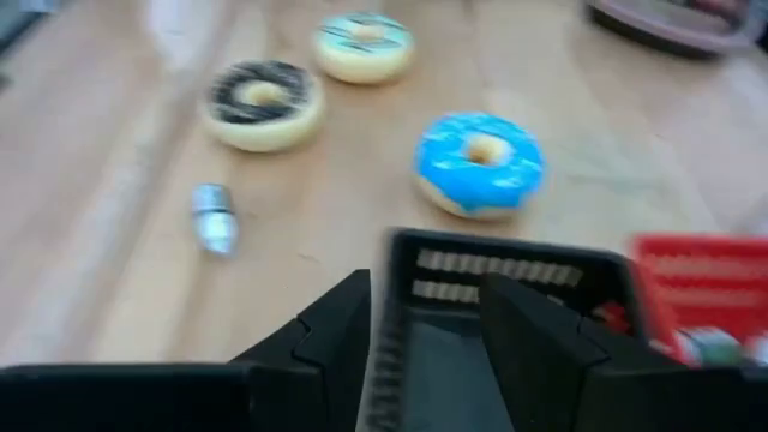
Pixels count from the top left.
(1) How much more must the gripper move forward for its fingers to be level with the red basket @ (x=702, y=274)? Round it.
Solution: about 0.08 meters
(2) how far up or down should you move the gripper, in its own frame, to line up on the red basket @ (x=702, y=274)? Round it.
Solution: 0.04 meters down
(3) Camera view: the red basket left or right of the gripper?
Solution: right
